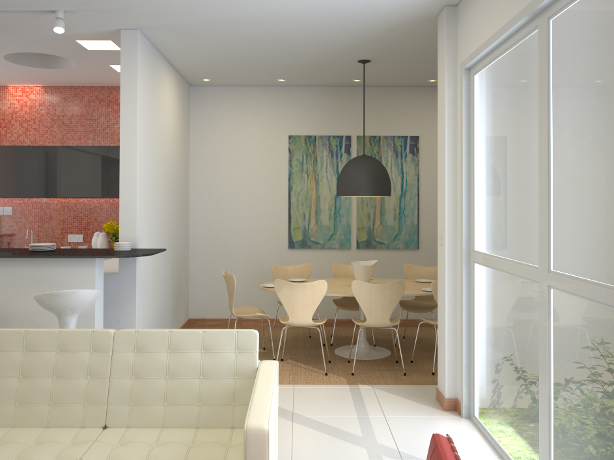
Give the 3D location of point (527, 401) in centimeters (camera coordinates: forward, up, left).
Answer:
(337, -98, -126)

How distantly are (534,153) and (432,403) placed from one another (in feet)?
7.95

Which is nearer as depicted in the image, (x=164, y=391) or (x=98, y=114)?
(x=164, y=391)

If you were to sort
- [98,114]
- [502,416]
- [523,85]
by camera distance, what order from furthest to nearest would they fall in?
[98,114] > [502,416] > [523,85]

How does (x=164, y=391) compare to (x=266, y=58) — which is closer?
(x=164, y=391)

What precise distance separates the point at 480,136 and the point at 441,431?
6.98 feet

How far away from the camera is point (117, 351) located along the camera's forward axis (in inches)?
123

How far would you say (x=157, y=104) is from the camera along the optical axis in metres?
5.84

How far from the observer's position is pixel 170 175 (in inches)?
256

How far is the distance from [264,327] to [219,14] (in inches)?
168

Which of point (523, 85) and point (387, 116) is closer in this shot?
point (523, 85)

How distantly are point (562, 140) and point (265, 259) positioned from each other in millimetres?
5217

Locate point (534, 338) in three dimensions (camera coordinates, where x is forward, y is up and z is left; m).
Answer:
(3.25, -0.60, -1.26)

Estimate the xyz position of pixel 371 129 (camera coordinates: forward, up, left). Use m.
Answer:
(7.62, 1.34, -0.86)

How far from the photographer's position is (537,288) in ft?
10.5

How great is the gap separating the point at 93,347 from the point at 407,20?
3598mm

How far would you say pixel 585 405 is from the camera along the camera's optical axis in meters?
2.70

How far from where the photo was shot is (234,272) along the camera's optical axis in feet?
25.2

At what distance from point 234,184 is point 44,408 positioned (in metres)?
4.84

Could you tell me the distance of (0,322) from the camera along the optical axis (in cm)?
455

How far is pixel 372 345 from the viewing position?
22.1 feet

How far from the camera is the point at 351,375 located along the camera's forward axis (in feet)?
18.2

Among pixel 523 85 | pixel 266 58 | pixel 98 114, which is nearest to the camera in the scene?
pixel 523 85
